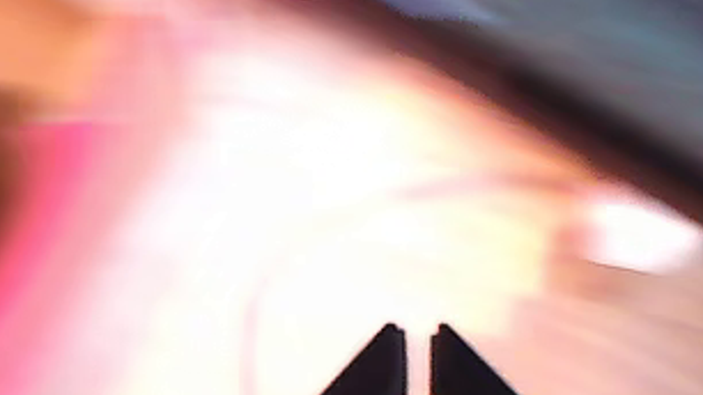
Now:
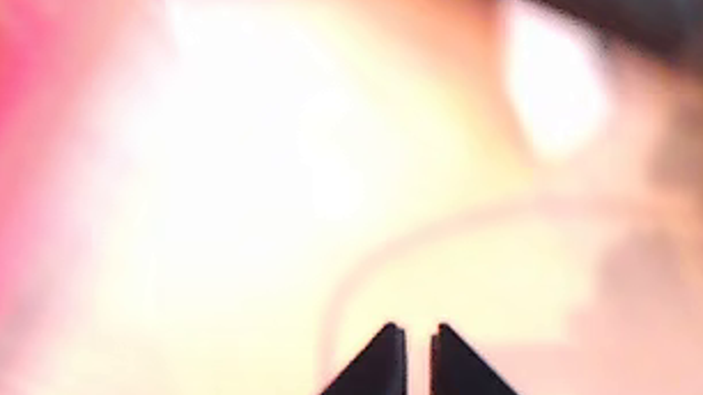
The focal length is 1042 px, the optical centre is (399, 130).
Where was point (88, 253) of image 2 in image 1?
[110, 392]
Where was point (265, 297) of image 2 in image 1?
out of view
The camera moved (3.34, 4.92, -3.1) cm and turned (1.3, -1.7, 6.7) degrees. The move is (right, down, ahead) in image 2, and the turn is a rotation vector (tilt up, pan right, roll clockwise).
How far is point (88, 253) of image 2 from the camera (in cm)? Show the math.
In image 1: (110, 392)
Lens distortion: small
With the camera's turn undone = (110, 392) rotated by (-1.3, 1.7, -6.7) degrees = (175, 445)
Shift in y = 445 - 253 = 192 px
Pixels from centre = 445 - 130 = 315 px
Depth = (focal length × move down - pixels from centre × move ahead) / shift = (1042 × 4.92 - 315 × (-3.1)) / 192 = (5126.64 - (-976.5)) / 192 = 6103.14 / 192 = 31.8 cm
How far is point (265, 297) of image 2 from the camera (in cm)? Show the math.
In image 1: out of view, so can't triangulate
Depth by eye ≈ 31.9 cm
